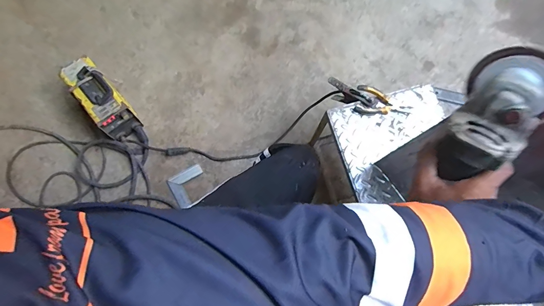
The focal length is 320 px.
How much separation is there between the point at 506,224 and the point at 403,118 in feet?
2.09

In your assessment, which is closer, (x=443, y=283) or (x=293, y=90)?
(x=443, y=283)

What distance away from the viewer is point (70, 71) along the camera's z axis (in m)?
0.93

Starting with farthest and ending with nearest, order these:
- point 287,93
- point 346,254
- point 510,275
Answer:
point 287,93 → point 510,275 → point 346,254

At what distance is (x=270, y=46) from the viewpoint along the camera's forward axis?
1.21 m

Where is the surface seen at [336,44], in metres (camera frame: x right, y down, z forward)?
(0.249, -0.416, 1.217)

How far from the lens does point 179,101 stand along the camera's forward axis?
1106 millimetres

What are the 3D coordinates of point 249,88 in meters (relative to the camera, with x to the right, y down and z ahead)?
(-0.081, -0.235, 1.150)

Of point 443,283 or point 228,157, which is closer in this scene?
point 443,283

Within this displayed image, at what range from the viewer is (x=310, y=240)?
20.0 cm

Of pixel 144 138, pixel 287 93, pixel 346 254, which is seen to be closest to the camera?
pixel 346 254

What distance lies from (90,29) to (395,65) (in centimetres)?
115.0

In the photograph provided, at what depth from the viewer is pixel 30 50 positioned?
3.633ft

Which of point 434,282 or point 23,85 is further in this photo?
point 23,85

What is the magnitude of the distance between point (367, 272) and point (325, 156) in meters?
0.92

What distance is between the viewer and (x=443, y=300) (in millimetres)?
222

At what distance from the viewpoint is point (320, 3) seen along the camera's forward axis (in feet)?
4.15

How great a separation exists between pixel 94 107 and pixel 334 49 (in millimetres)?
847

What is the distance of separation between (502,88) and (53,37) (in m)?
1.34

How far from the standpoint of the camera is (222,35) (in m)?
1.21

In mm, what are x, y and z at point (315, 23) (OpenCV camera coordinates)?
(170, -505, 1234)

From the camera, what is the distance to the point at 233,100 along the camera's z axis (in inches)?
45.10

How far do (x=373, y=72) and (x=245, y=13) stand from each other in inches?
21.59
